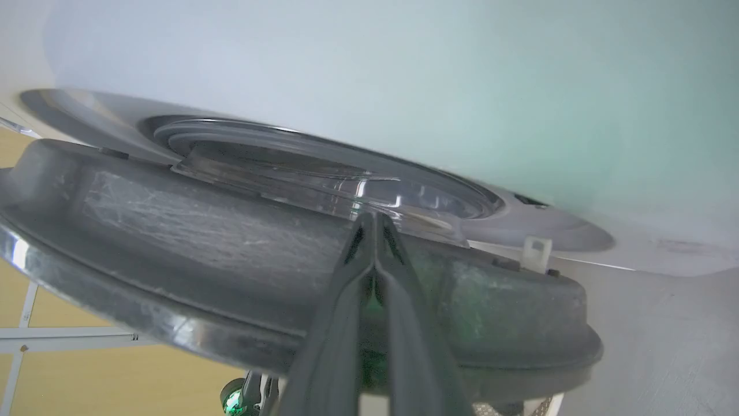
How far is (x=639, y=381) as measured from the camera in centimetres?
42.3

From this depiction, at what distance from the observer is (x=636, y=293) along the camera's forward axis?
1.480 ft

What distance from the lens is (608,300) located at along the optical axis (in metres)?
0.472

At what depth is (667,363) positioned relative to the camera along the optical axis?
1.343ft

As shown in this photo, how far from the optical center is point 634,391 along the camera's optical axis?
1.384 ft

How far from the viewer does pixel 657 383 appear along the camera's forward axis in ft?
1.345

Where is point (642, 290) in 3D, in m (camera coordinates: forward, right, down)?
(0.446, 0.451, 0.143)

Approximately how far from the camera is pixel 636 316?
0.445 m

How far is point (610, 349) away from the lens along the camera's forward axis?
45.6 centimetres

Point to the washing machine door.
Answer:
[174,231]

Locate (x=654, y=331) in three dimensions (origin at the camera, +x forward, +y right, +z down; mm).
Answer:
(427, 456, 204)
